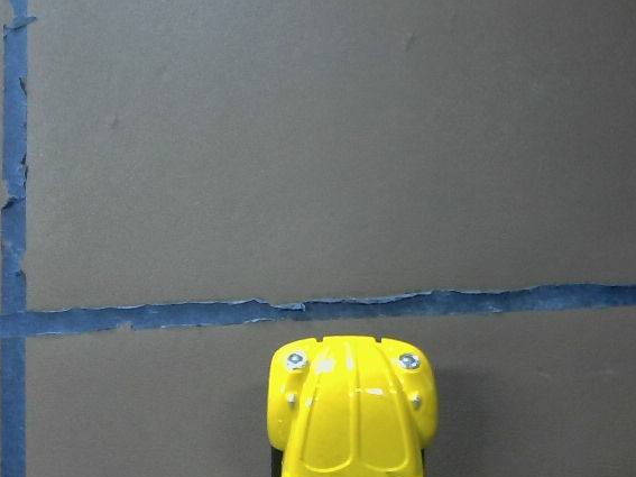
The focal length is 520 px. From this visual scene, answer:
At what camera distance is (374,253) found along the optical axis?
20.6 cm

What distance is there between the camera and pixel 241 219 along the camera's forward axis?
0.208m

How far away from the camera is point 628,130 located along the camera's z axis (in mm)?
209

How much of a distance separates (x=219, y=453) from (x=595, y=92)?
206 millimetres

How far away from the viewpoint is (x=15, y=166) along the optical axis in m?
0.213

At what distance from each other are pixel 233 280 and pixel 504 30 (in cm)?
15.0

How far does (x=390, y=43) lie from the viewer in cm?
21.5

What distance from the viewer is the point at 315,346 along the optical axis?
15.4 centimetres

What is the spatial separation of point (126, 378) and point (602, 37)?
23.5 centimetres

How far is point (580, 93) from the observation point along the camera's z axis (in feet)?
0.693

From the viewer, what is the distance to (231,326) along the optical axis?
20.4 centimetres

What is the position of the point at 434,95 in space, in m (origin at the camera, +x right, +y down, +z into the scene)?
(0.047, -0.058, 0.212)

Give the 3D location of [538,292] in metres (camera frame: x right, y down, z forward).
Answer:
(0.086, 0.021, 0.203)

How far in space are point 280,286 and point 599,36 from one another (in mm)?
165

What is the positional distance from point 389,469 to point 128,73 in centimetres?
18.0

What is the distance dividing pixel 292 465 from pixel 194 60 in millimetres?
162

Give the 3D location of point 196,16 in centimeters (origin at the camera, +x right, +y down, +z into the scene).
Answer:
(-5.1, -9.3, 21.8)

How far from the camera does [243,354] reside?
7.97 inches
